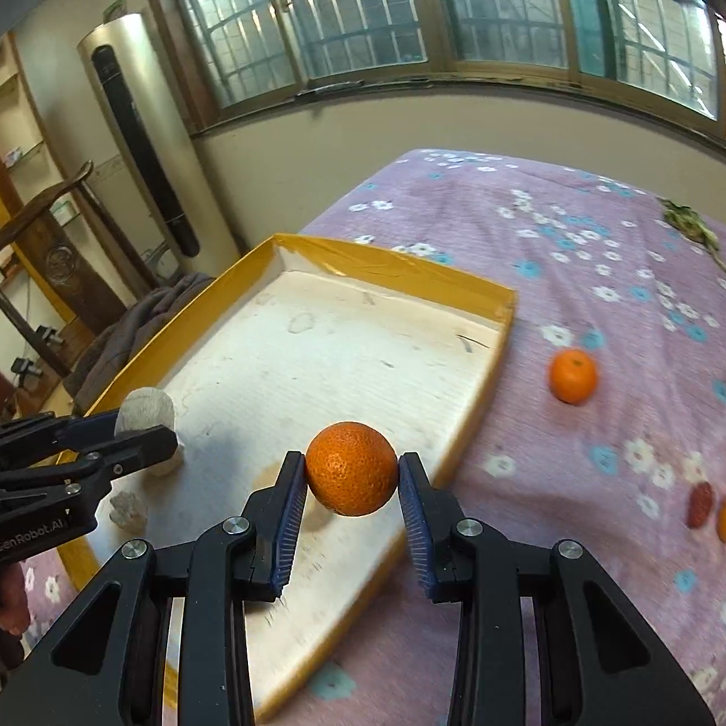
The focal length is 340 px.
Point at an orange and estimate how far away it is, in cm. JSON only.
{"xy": [352, 462], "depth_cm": 10.7}
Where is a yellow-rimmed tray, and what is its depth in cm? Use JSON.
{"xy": [311, 334], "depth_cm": 27.1}
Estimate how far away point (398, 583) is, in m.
0.15
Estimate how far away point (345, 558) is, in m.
0.16
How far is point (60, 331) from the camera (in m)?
1.40
